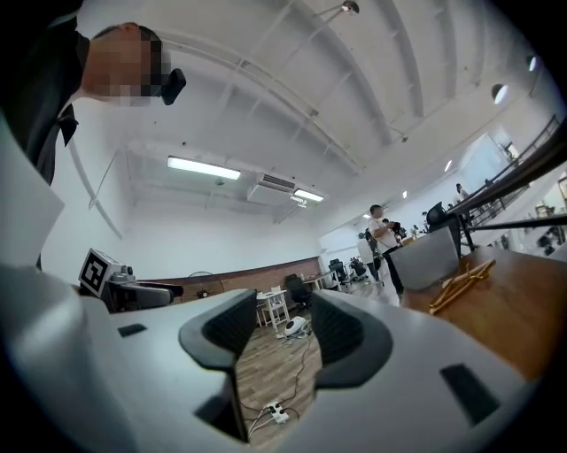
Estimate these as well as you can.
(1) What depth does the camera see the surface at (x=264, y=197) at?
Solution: around 115.5 inches
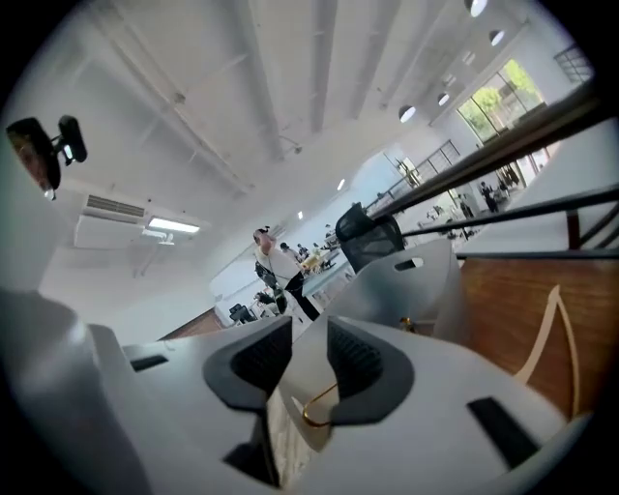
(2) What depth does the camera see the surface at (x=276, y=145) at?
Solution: around 120.7 inches
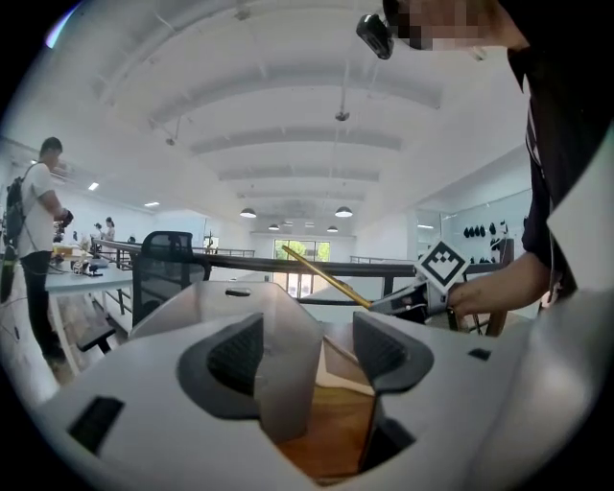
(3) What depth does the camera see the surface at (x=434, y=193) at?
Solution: around 80.7 inches
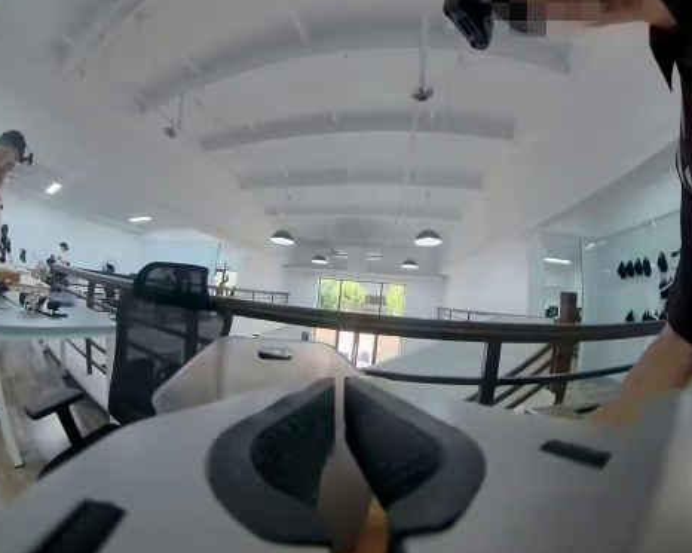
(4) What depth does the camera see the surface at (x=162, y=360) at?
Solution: around 27.0 inches
